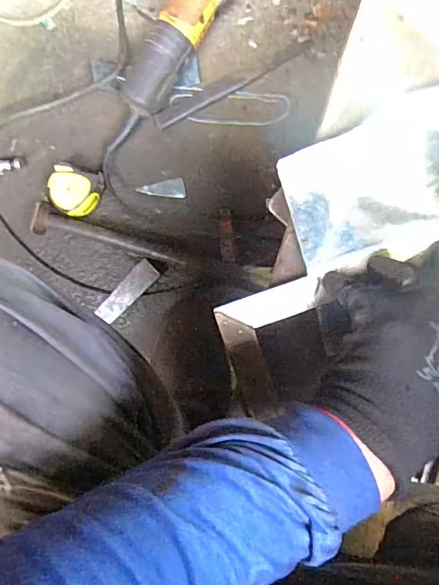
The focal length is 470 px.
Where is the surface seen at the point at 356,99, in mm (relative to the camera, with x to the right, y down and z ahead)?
(107, -149, 382)

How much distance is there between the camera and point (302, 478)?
245 millimetres

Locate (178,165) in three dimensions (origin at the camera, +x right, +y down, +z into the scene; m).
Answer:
(-0.057, -0.176, 0.682)

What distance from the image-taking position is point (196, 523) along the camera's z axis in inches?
8.91

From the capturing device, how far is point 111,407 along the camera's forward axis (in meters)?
0.318

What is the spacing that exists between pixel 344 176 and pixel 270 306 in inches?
4.63

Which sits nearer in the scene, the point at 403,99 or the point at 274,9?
the point at 403,99

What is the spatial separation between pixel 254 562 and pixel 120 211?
547mm

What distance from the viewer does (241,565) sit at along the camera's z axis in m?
0.226

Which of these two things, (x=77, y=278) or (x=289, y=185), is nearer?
(x=289, y=185)

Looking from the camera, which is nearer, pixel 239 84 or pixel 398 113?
pixel 398 113

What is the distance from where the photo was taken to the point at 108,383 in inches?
12.64

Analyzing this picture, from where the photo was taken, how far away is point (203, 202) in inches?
26.77

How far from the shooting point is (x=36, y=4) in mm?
697

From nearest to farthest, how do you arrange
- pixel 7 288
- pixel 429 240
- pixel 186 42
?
pixel 7 288
pixel 429 240
pixel 186 42

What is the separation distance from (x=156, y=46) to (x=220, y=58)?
0.327 ft

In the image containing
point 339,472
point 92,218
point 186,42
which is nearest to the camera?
point 339,472

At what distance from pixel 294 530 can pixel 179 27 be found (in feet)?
1.948

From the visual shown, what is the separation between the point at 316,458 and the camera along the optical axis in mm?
253

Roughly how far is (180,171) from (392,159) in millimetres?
361

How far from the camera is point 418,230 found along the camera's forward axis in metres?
0.379

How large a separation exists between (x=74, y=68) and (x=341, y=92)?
46.3 centimetres

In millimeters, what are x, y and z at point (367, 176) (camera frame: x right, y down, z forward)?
(117, -91, 384)
